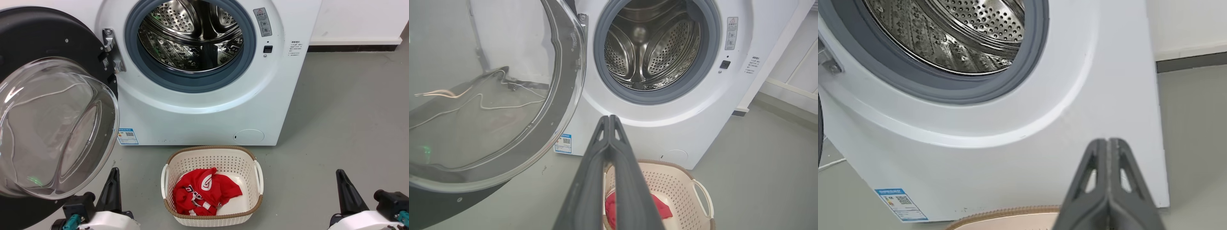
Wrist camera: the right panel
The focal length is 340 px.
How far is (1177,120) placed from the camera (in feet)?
2.808

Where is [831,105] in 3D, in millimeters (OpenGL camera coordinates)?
(-319, 15, -661)

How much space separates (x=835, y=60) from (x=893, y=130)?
5.51 inches

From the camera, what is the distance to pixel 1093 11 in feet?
1.457

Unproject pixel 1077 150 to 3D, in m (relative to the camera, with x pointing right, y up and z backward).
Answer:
(0.092, -0.060, -0.577)

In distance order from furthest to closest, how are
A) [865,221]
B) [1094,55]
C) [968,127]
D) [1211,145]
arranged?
[865,221], [1211,145], [968,127], [1094,55]

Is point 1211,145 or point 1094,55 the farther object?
point 1211,145

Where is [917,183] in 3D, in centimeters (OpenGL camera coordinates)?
(-20.5, -13.8, -73.5)

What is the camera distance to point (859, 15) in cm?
60.4

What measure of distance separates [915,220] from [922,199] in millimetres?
90

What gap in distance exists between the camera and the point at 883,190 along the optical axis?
777mm

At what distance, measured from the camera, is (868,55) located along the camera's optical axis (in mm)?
600

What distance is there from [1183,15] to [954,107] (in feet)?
2.372

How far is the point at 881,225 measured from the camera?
92.0cm

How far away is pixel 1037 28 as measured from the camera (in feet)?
1.600

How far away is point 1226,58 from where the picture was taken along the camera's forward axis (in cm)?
97.1

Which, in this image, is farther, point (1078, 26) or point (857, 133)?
point (857, 133)

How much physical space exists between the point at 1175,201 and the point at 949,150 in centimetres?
45.5

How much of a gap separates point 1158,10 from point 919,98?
0.705 metres

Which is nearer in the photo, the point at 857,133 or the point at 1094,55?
the point at 1094,55

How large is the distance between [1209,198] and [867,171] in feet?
2.273

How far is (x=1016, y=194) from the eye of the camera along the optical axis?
0.686 m

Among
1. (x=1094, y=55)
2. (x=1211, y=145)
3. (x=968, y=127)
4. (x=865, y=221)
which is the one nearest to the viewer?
(x=1094, y=55)
